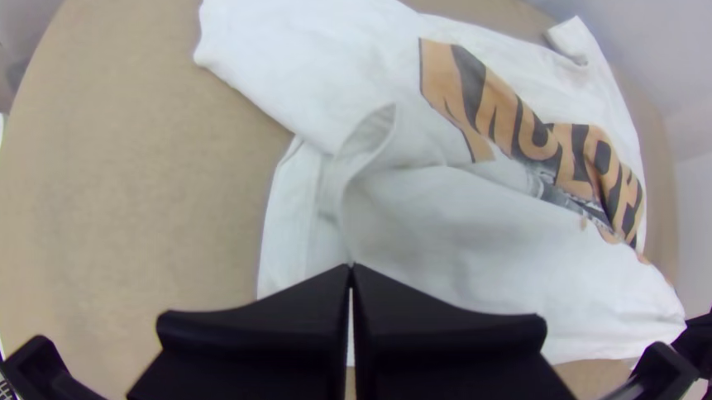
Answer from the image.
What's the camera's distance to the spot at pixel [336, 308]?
approx. 6.1 centimeters
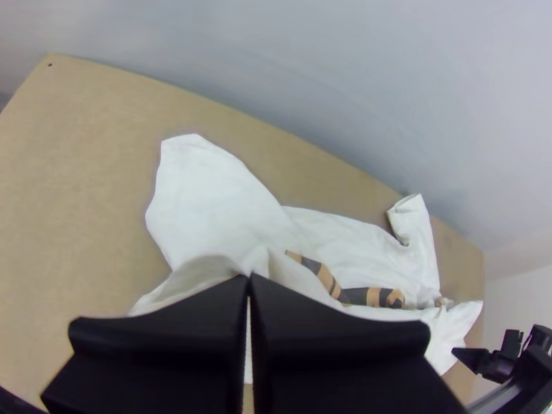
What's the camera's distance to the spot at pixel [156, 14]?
approx. 24.3 centimeters
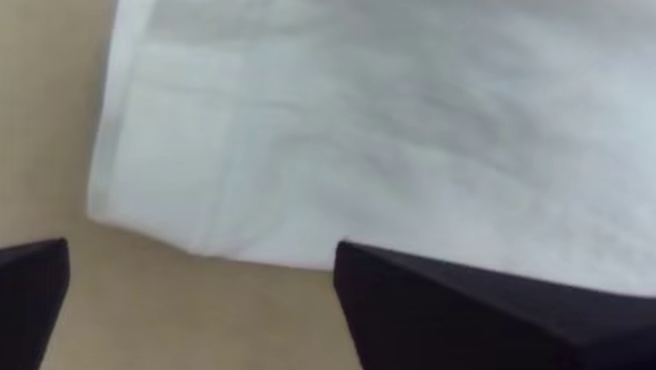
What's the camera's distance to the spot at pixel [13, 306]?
approx. 7.4 centimeters
